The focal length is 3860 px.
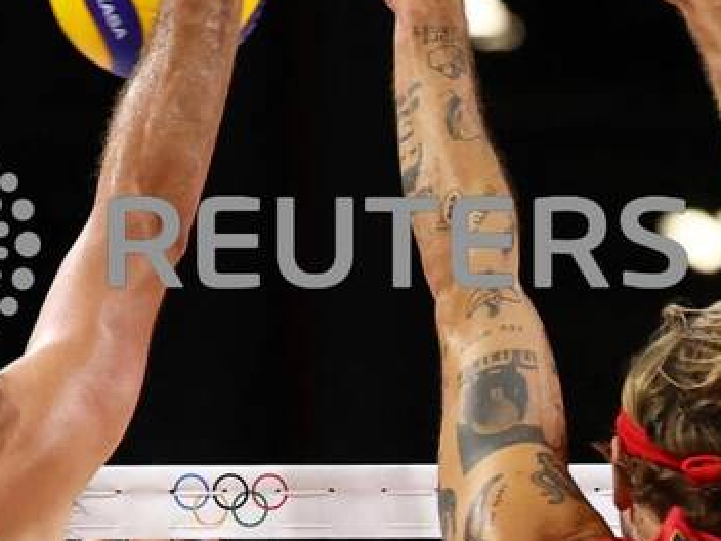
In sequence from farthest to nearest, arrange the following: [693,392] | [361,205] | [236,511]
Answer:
[361,205], [236,511], [693,392]

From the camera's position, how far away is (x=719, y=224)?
19.5 m

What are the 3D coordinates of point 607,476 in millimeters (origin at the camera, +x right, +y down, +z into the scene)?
(549, 458, 8610)

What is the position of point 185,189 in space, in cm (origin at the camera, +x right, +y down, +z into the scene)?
(-32, -15, 700)

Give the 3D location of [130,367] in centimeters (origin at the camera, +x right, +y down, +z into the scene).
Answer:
(-40, 17, 672)

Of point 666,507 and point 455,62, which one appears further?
point 455,62

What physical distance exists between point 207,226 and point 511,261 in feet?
42.3

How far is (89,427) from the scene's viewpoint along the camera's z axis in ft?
21.4

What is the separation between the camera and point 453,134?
22.6ft

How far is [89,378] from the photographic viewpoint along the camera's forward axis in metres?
6.62

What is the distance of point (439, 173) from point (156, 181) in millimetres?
551

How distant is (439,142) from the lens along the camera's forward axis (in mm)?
6873

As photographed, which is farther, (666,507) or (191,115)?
(191,115)

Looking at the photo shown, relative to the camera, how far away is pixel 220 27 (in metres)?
7.35

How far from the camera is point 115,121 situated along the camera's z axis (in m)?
7.25

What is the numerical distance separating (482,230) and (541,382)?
38cm

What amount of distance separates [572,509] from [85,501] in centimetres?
280

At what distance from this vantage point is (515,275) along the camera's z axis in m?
6.57

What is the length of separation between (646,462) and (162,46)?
68.8 inches

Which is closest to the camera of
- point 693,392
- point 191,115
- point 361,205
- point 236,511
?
point 693,392

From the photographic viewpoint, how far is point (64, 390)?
6.55m

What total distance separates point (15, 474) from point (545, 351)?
90 cm
